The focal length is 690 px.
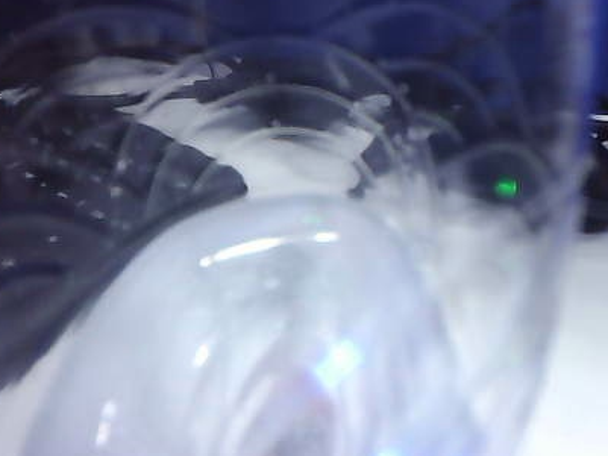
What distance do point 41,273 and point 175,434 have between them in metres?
0.095

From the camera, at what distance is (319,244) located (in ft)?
0.849

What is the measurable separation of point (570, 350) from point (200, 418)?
5.25 inches

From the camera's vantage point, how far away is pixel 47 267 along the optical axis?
25.6 centimetres

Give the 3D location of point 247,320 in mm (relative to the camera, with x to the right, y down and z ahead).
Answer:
(-18, 30, 226)

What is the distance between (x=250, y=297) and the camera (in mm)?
235

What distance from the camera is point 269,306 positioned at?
9.15 inches

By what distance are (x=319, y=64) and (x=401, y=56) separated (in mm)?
46

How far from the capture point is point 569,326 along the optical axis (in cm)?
25.2

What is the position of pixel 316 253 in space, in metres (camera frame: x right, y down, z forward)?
(0.005, 0.010, 0.255)

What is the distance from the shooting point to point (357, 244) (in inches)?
10.26

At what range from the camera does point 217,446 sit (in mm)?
189

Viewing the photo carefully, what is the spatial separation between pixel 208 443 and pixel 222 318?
0.152 ft

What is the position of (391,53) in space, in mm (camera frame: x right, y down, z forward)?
(47, -94, 370)

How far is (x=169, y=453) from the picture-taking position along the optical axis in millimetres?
187

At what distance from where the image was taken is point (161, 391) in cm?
20.1

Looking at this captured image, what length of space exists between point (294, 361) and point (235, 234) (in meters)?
0.065
